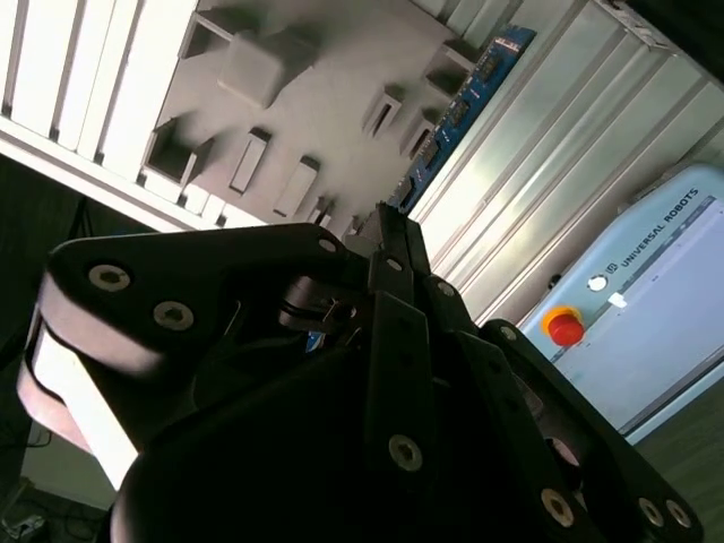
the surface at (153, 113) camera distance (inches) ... 14.9
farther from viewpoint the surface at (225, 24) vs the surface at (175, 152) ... surface at (175, 152)
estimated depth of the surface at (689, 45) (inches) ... 8.4
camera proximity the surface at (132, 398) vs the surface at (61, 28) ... surface at (132, 398)
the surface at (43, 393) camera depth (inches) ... 3.3
